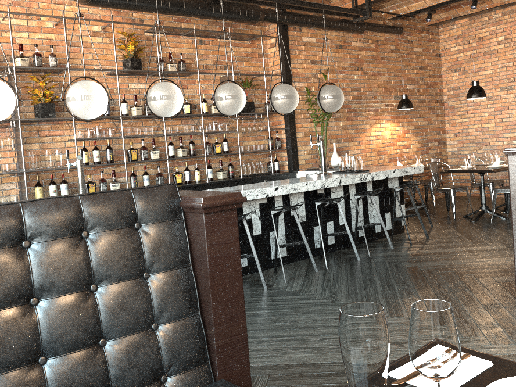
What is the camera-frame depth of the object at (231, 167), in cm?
752.4
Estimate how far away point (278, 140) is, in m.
8.04
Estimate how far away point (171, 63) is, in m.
6.89
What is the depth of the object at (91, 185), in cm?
622.9
